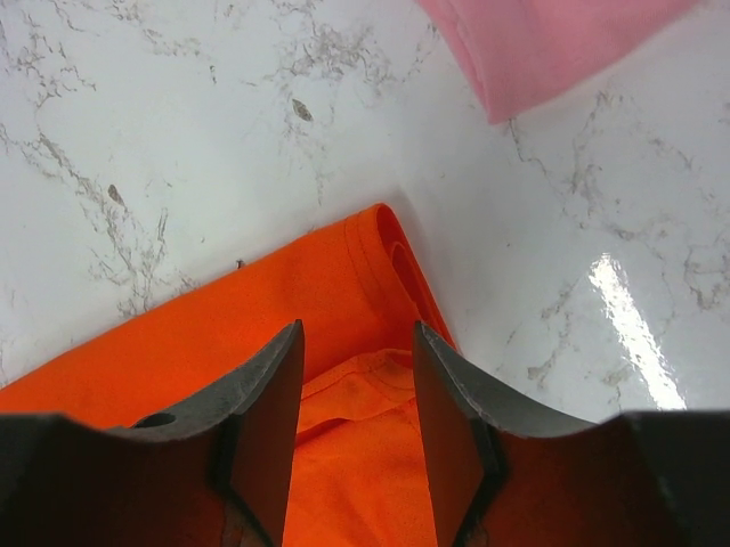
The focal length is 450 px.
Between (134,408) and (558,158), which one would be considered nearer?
(558,158)

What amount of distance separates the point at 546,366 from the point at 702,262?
2.50 inches

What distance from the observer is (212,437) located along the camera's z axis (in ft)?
0.202

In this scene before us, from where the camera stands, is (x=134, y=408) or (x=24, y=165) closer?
(x=134, y=408)

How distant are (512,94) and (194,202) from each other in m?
0.162

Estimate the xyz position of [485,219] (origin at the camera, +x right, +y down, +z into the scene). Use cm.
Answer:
(4.8, -2.2, 17.6)

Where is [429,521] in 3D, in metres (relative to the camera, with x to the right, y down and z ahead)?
(0.029, 0.106, 0.190)

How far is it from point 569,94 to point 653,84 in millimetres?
26

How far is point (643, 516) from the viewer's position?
3.3 cm

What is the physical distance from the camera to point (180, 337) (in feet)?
0.721

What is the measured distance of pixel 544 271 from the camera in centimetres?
17.0

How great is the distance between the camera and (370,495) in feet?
0.659

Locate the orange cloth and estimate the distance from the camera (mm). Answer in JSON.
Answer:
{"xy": [228, 342], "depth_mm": 208}

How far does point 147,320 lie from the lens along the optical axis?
0.760ft

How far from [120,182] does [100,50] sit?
0.074 metres

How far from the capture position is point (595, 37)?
0.464 ft

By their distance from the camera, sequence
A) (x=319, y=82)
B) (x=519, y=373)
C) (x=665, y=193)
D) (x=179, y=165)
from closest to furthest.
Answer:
1. (x=665, y=193)
2. (x=519, y=373)
3. (x=319, y=82)
4. (x=179, y=165)

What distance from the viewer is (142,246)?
24.9 centimetres
